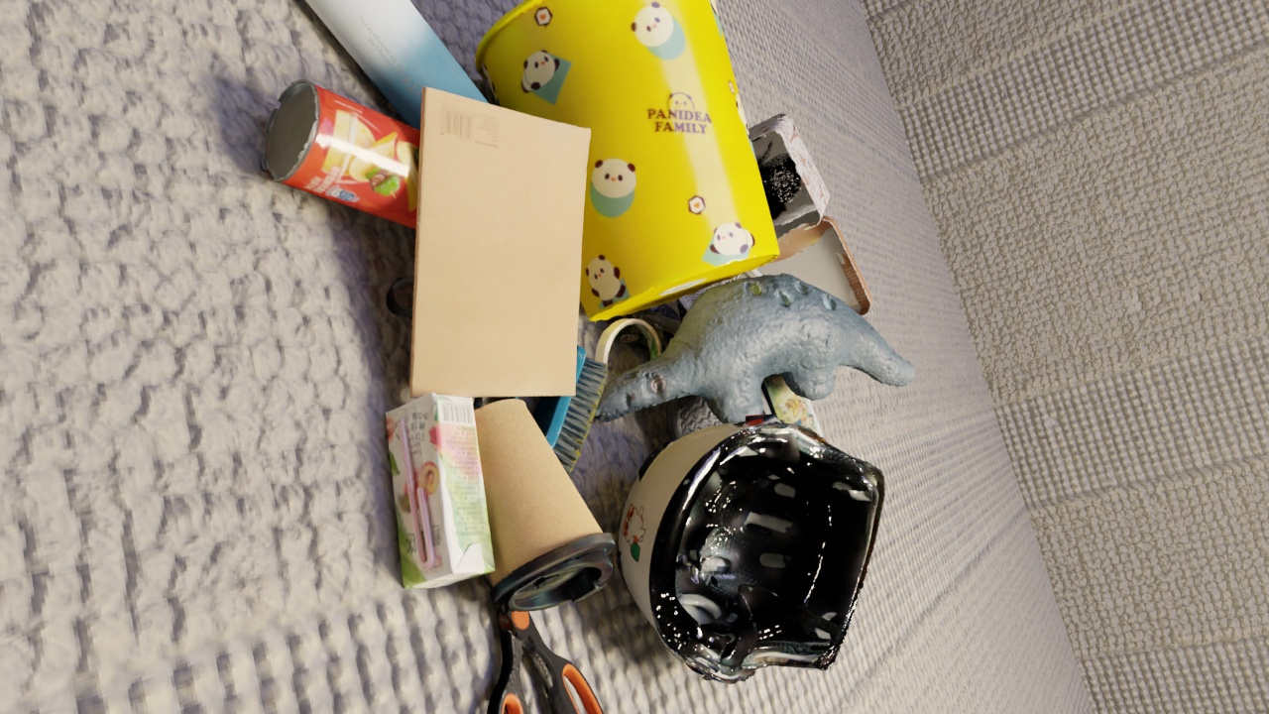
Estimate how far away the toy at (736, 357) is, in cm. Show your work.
Opposite edges: (596, 418), (894, 351)
Physical size across the view ≈ 29.6 cm
Size in the image = √((894 - 596)² + (418 - 351)²) = 305 px
Focal length ≈ 910 px
Depth = focal length × physical size / size in the image = 910 × 29.6 / 305 = 88.3 cm
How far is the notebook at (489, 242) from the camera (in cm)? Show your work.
Opposite edges: (506, 108), (492, 397)
Physical size across the view ≈ 21.2 cm
Size in the image = √((506 - 492)² + (397 - 108)²) = 289 px
Depth = focal length × physical size / size in the image = 910 × 21.2 / 289 = 66.8 cm
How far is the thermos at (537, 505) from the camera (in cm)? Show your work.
Opposite edges: (521, 399), (538, 610)
Physical size across the view ≈ 15.0 cm
Size in the image = √((538 - 521)² + (610 - 399)²) = 212 px
Depth = focal length × physical size / size in the image = 910 × 15.0 / 212 = 64.4 cm
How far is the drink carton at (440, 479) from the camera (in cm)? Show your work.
Opposite edges: (429, 393), (450, 584)
Physical size across the view ≈ 12.8 cm
Size in the image = √((450 - 429)² + (584 - 393)²) = 192 px
Depth = focal length × physical size / size in the image = 910 × 12.8 / 192 = 60.7 cm
